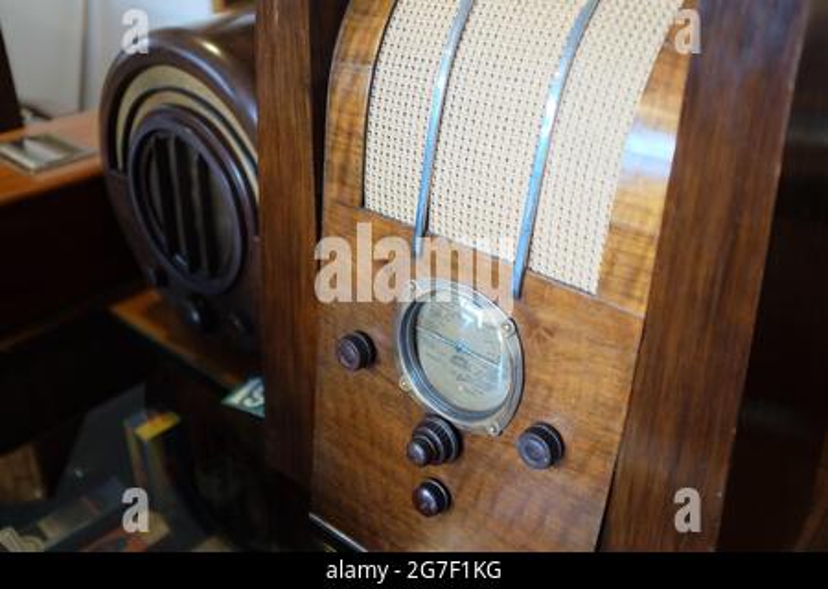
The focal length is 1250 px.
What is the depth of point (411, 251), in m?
0.986
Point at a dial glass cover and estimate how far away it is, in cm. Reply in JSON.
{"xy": [460, 356], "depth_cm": 100.2}
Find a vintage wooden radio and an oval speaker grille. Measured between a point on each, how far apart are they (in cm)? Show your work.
Vintage wooden radio: at (190, 168), depth ≈ 121.6 cm
Oval speaker grille: at (188, 199), depth ≈ 122.9 cm
Gap across the image ≈ 3.0 cm
Depth gap = 122.9 − 121.6 = 1.3 cm
Straight-line distance = √(gap across the image² + depth gap²) = √(3.0² + 1.3²) = 3.3 cm
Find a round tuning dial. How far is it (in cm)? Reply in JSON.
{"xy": [435, 442], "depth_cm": 101.3}
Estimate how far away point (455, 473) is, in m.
1.033
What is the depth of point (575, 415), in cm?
93.5
